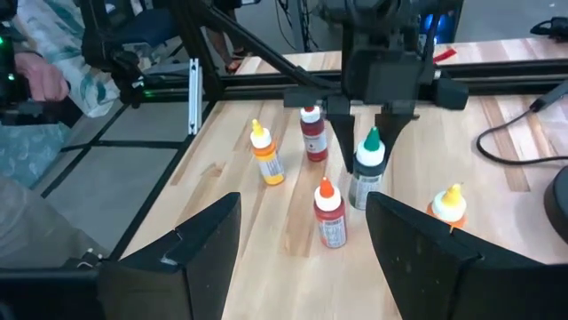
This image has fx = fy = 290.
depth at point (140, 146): 203.1 centimetres.
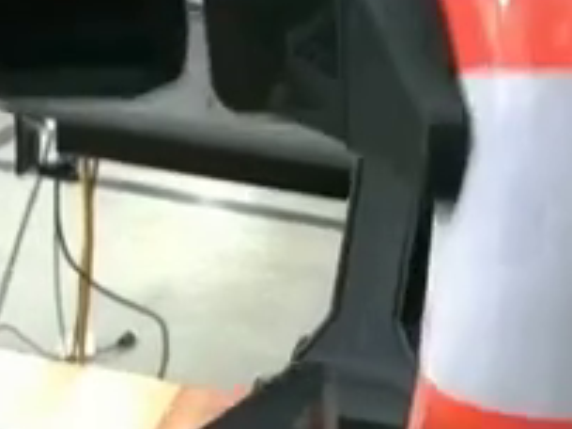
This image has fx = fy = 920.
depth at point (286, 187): 84.0 centimetres.
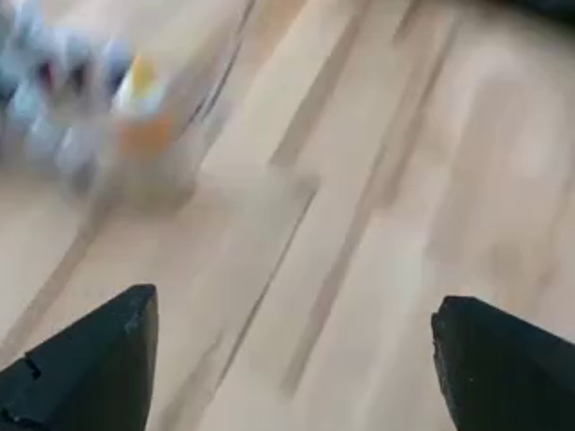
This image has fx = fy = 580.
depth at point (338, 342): 38.6 centimetres.
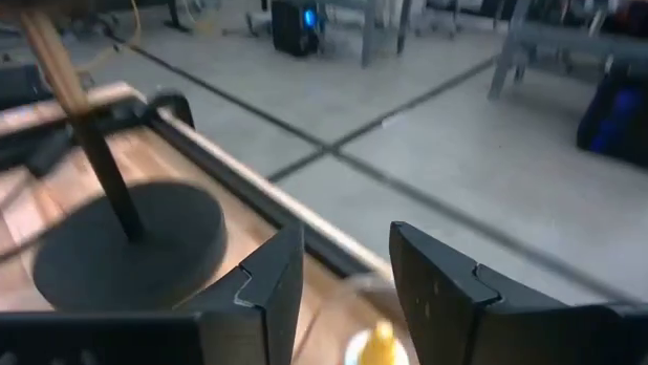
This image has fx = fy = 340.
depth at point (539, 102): 257.1 centimetres.
